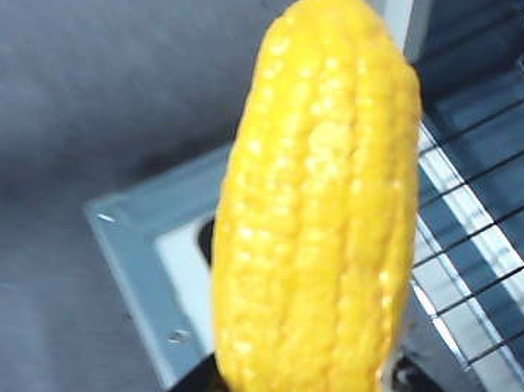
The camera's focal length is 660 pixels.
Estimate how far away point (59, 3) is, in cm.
43.6
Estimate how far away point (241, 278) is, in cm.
11.2
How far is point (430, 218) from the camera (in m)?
0.37
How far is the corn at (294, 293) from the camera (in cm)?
11.6
